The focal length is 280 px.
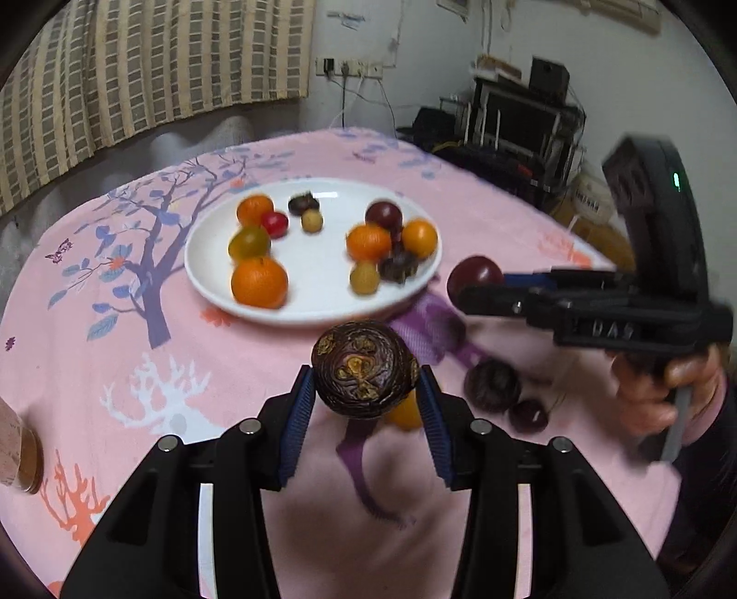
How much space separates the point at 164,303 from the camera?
21.7cm

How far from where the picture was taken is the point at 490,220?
14.51 inches

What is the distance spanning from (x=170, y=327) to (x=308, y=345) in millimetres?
125

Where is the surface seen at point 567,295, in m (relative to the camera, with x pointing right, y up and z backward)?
(0.093, 0.004, -0.106)

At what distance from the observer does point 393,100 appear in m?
1.117

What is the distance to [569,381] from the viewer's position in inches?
7.55

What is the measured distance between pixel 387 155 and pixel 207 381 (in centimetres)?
54.5

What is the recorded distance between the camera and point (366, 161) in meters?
0.515

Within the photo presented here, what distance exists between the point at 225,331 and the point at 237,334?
1.1cm

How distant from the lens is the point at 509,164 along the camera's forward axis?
0.915 metres

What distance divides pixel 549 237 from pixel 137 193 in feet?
2.372

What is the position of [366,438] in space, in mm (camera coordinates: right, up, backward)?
(1, -84, -163)

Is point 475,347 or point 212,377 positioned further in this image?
point 475,347

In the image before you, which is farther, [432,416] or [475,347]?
[475,347]

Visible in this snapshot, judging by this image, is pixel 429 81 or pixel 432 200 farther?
pixel 429 81

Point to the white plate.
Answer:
(318, 303)

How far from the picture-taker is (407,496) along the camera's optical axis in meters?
0.136

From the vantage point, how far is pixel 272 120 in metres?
0.906
